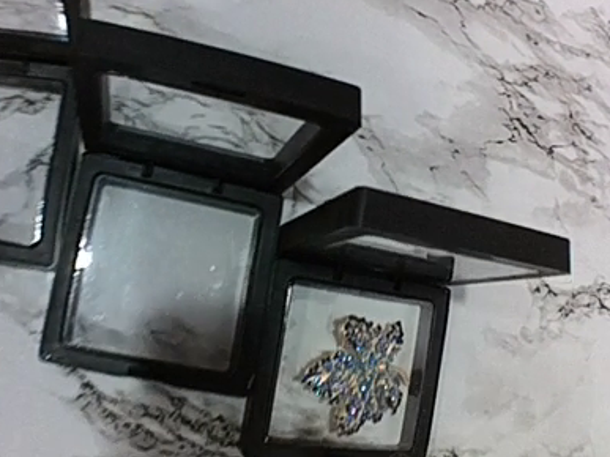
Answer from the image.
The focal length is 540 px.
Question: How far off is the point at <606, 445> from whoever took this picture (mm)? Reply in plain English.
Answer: That's 229 mm.

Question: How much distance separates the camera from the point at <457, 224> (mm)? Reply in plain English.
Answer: Close to 130 mm.

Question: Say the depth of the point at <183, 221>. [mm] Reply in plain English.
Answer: The depth is 179 mm.

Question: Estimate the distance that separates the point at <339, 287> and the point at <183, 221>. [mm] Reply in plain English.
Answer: ~58 mm

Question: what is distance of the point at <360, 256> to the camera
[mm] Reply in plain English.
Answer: It's 176 mm away.

